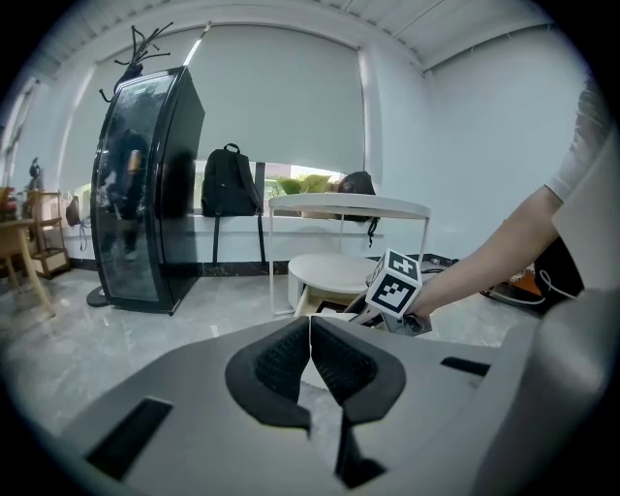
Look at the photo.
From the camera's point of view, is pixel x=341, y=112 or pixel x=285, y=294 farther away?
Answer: pixel x=341, y=112
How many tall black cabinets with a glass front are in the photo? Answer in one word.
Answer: One
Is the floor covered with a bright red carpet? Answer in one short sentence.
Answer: No, the floor is pale and shiny.
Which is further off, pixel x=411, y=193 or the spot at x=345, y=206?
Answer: pixel x=411, y=193
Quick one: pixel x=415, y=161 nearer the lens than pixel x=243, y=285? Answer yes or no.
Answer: No
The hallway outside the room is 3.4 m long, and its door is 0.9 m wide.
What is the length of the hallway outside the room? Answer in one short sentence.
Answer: The hallway is 3.4 m long.
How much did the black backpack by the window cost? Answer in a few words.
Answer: Can't tell from the photo.
